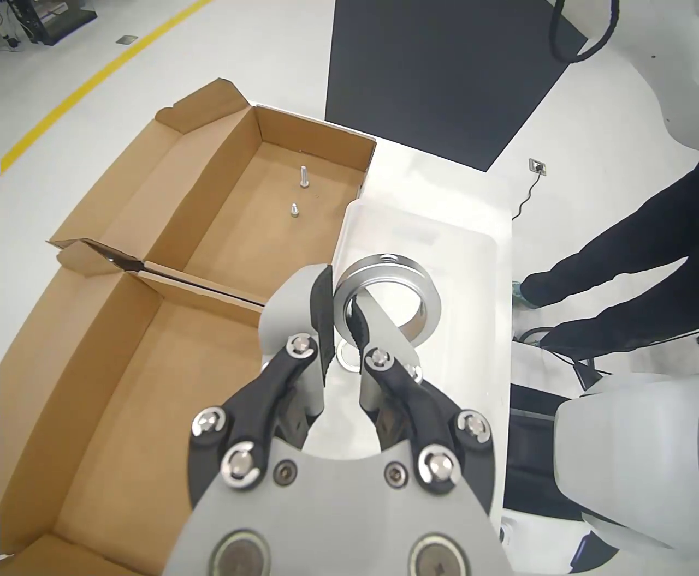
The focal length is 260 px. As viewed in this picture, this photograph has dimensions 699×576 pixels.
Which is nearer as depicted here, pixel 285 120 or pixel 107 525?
pixel 107 525

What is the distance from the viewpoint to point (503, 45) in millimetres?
711

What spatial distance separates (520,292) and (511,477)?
0.815 m

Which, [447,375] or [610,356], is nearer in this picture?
[447,375]

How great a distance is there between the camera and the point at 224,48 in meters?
1.704

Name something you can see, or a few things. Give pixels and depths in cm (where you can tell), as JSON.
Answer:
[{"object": "dark mat", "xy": [452, 76], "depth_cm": 83.1}, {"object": "silver metal ring", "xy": [383, 293]}]

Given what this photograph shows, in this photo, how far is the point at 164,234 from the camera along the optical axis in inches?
12.61

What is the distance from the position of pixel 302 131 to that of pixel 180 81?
1.763 meters

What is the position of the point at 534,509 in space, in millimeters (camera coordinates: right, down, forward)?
(470, 529, 582)

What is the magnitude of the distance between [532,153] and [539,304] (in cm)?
120.9

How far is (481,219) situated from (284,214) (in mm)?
356

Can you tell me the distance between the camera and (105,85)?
56.18 inches

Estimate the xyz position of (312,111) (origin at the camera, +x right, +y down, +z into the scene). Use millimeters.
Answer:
(-176, -1133, 1602)

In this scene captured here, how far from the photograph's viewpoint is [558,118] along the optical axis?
6.392 feet

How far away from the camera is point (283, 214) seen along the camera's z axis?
0.422 meters

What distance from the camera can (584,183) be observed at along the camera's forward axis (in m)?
1.688

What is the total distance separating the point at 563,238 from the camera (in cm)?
146.2

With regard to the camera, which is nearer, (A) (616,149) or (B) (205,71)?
(B) (205,71)
